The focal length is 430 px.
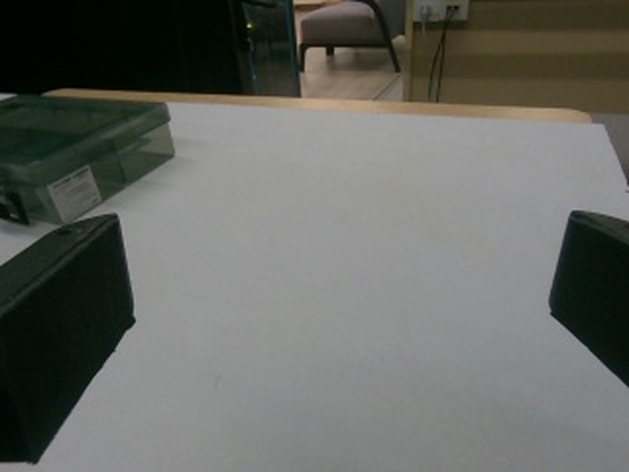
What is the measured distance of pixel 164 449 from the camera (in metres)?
0.151

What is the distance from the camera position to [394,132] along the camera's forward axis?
383 mm

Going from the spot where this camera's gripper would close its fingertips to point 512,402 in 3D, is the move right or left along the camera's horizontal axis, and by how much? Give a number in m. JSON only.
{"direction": "right", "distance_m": 0.064}

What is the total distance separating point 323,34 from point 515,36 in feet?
6.934

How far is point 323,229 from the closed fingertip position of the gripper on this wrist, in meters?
0.150

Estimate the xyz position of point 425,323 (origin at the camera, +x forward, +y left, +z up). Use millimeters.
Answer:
(190, -49, -39)

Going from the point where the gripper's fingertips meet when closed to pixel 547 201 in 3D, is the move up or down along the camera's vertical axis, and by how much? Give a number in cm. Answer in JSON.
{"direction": "up", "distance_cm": 2.8}

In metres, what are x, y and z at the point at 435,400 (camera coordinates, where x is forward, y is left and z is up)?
(0.157, -0.045, -0.060)

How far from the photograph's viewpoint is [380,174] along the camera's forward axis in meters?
0.319

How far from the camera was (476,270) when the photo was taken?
0.216 m

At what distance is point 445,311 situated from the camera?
0.195m

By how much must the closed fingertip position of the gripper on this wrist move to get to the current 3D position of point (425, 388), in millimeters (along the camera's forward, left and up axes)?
(50, -34, -51)

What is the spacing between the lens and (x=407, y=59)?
1.478 m

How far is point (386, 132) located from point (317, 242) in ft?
0.580

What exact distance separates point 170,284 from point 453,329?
14.5 centimetres

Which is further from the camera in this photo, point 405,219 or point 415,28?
point 415,28

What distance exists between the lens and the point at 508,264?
218 millimetres

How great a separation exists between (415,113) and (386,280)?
31.3 cm

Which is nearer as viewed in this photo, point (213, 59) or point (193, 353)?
point (193, 353)

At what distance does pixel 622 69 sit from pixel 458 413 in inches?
58.96

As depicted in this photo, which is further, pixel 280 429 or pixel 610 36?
pixel 610 36

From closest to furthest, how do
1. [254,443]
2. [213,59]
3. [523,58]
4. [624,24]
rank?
[254,443], [624,24], [523,58], [213,59]

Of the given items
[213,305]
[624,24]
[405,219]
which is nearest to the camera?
[213,305]

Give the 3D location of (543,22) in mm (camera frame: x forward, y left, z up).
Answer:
(1270, -681, 635)

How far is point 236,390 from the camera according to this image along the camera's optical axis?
0.169 metres

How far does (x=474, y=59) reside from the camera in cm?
139.6

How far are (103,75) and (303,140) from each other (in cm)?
97.4
